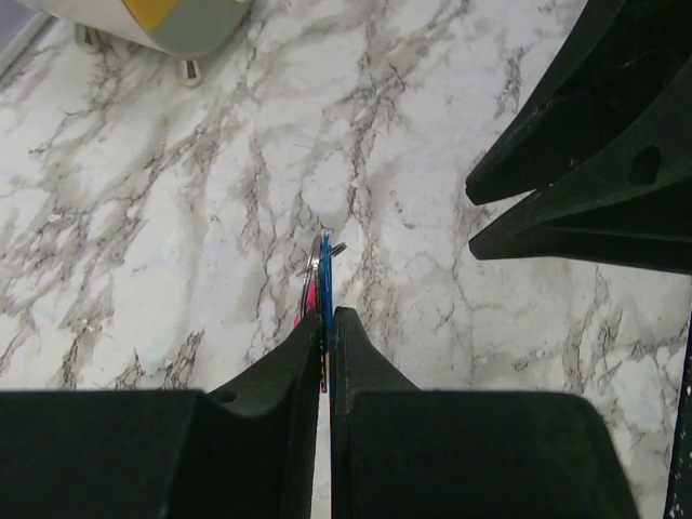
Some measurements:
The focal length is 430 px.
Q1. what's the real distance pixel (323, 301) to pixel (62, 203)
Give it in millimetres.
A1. About 388 mm.

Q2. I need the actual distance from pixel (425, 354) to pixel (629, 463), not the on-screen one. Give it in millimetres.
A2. Somewhere around 170 mm.

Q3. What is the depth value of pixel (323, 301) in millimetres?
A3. Roughly 121 mm from the viewpoint.

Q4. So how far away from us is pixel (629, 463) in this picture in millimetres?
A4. I'd estimate 315 mm.

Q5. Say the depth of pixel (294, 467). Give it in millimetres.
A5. Estimated at 59 mm.

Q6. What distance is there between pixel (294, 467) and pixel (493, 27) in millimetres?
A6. Around 527 mm.

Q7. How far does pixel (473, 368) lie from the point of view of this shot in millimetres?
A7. That's 340 mm.

